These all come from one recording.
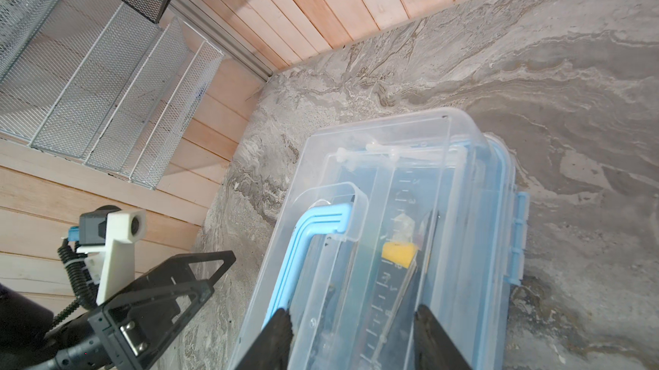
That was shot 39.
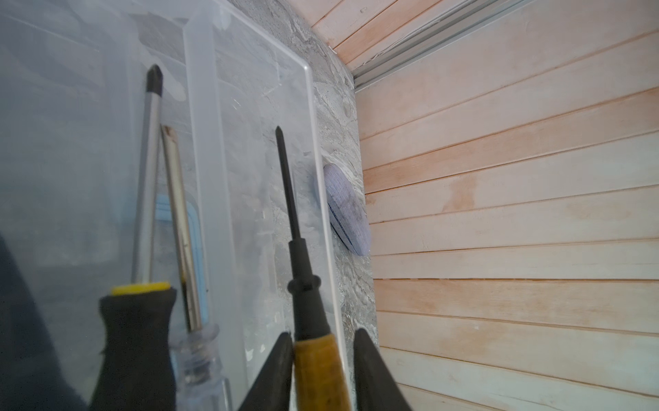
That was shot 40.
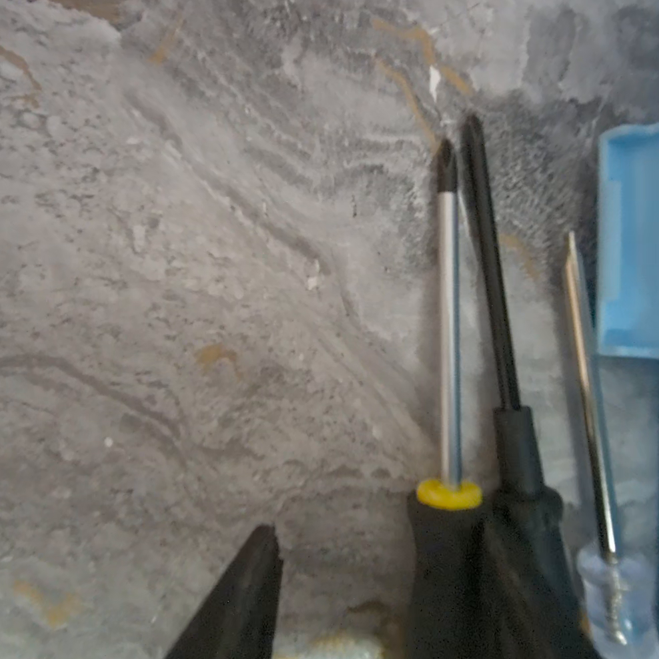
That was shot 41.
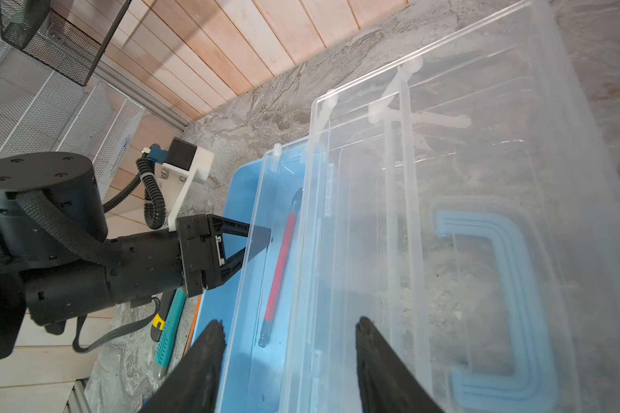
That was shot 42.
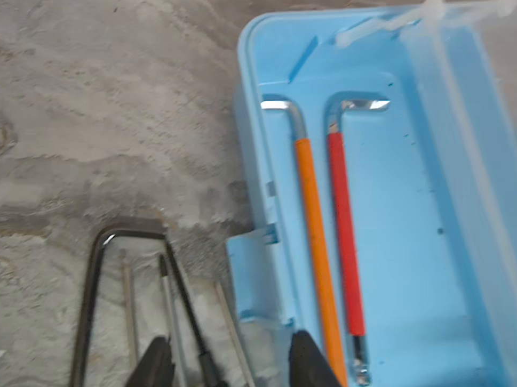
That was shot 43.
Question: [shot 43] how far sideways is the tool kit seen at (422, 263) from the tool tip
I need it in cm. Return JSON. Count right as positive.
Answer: {"right_cm": 14.0}

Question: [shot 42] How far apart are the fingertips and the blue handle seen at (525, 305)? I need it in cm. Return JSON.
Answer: {"answer_cm": 18.4}

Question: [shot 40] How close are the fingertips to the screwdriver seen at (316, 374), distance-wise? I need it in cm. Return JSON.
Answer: {"answer_cm": 1.3}

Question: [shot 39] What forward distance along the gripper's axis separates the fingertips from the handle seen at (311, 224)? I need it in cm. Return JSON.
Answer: {"answer_cm": 7.6}

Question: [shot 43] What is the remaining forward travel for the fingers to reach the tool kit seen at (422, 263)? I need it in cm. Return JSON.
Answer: {"answer_cm": 13.2}

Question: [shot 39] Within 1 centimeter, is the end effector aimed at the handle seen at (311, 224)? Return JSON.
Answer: {"answer": false}

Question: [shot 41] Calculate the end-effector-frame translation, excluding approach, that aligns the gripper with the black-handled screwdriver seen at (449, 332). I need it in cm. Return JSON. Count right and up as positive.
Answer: {"right_cm": 1.8, "up_cm": 3.2}

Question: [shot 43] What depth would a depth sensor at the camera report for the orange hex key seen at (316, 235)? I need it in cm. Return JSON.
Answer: {"answer_cm": 24.0}

